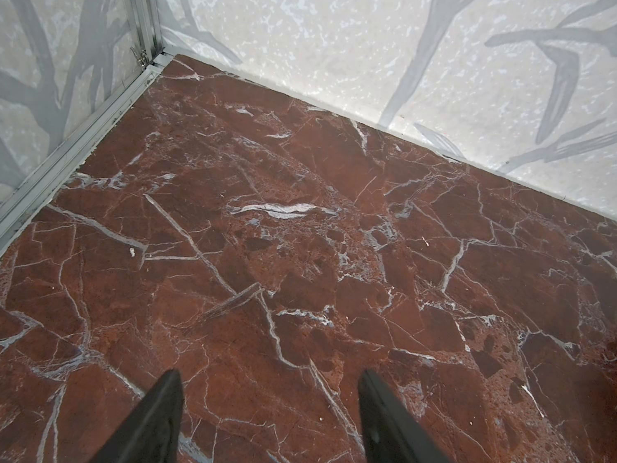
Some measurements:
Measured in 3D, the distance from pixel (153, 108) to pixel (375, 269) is 32.8 centimeters.
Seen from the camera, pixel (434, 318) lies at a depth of 30.9 centimeters.
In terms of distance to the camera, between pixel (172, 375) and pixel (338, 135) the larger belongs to pixel (338, 135).
